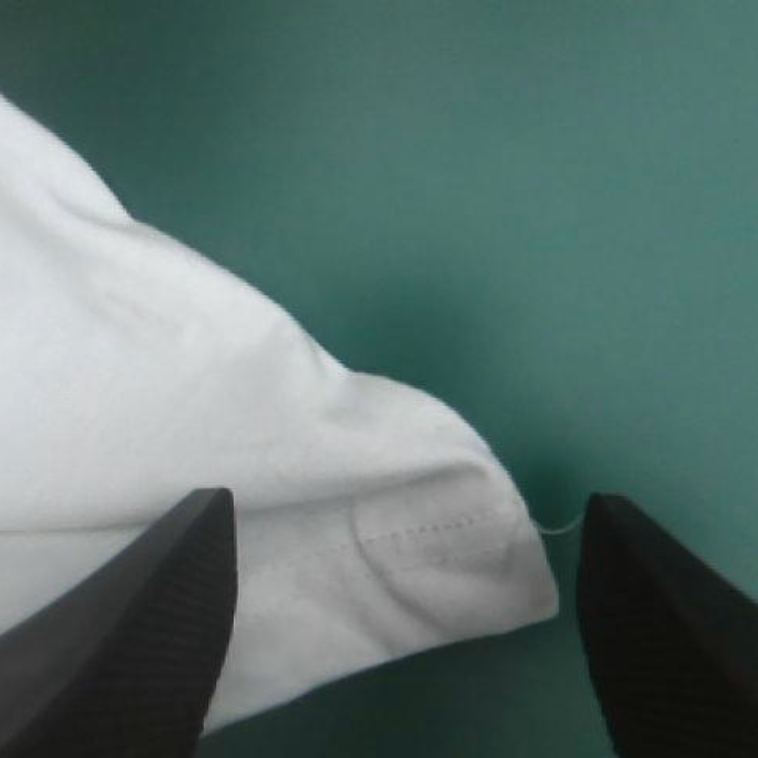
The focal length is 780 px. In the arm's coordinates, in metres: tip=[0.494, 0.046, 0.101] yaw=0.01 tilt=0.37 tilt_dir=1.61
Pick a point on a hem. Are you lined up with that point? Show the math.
Hem: pixel (441, 536)
Going straight down, the gripper lands at: (408, 525)
Error right in the picture ≈ 0.006 m
Error up in the picture ≈ -0.001 m
Picture right, in the arm's axes = (cos(yaw), sin(yaw)) = (cos(0.01), sin(0.01)) = (1.000, 0.010)
Picture up, in the arm's axes = (-sin(yaw), cos(yaw)) = (-0.010, 1.000)
Move = error right × picture right + error up × picture up = 0.006 × (1.000, 0.010) + (-0.001) × (-0.010, 1.000) = (0.006, -0.001) m
Goal = tip + move = (0.494, 0.046) + (0.006, -0.001) = (0.500, 0.045) m
Length of the move = √(0.006² + (-0.001)²) = 0.006 m
Lined up (within 0.02 m)? 0.006 < 0.02, so yes
